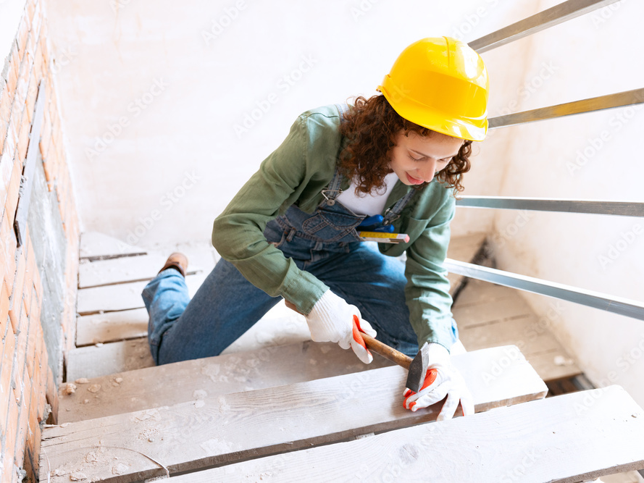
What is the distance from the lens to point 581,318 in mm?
2831

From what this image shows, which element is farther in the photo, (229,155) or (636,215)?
(229,155)

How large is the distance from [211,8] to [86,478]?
1965 mm

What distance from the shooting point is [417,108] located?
4.18 feet

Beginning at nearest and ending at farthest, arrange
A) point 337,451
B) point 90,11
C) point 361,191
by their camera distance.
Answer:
point 337,451
point 361,191
point 90,11

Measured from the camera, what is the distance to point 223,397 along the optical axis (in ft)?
4.30

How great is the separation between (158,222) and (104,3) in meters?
1.09

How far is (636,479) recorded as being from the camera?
2629 millimetres

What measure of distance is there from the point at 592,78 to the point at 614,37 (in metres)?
0.20

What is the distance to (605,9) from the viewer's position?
237cm

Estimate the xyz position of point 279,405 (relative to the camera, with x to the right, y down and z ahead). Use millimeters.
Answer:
(-104, 402, 1302)

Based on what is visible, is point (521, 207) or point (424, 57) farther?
point (521, 207)

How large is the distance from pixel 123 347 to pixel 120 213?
3.17 feet

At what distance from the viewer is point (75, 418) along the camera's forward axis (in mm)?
1436

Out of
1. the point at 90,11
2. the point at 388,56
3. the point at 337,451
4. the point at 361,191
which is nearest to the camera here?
the point at 337,451

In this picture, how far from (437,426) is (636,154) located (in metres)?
1.74

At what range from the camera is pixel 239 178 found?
9.23ft

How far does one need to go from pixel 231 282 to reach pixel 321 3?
4.74 feet

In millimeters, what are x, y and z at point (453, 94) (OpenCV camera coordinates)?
(307, -342, 1245)

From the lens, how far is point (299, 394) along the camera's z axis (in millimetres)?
1339

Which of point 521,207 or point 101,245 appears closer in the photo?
point 521,207

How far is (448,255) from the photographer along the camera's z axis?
3.29 meters

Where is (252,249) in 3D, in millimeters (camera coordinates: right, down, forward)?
(-188, 22, 1439)
